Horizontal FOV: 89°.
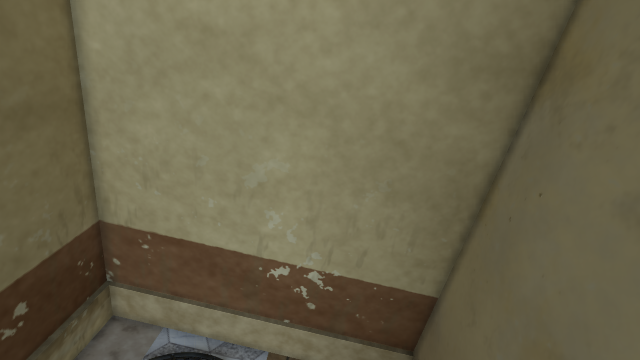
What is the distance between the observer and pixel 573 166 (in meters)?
0.577

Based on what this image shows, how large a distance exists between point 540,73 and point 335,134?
0.484 meters

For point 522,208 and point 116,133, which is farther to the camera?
point 116,133

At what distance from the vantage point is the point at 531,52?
71.5cm

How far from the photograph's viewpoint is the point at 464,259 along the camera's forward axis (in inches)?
35.83

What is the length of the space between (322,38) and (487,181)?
552mm

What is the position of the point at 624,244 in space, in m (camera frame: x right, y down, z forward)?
(0.421, 0.089, 0.450)

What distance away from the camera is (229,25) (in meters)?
0.764

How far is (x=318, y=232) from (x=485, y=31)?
0.661 metres

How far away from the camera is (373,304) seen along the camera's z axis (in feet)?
3.513

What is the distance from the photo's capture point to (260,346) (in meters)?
1.195

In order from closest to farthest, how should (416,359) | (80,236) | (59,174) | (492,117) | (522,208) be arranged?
(522,208) → (492,117) → (59,174) → (80,236) → (416,359)

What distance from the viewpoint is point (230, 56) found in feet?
2.604

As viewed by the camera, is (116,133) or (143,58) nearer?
(143,58)

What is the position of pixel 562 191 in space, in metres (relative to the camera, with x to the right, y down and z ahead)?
(0.440, 0.021, 0.590)

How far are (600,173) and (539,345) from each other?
30.8 cm

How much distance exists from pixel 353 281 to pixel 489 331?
0.419 meters

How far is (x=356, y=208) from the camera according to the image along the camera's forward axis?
36.56 inches

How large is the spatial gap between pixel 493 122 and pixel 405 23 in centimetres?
31.6

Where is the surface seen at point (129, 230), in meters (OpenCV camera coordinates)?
(-0.621, 0.165, 1.061)

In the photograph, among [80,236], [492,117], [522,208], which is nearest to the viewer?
[522,208]

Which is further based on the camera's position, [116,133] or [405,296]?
[405,296]

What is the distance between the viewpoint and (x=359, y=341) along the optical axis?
113.9 centimetres
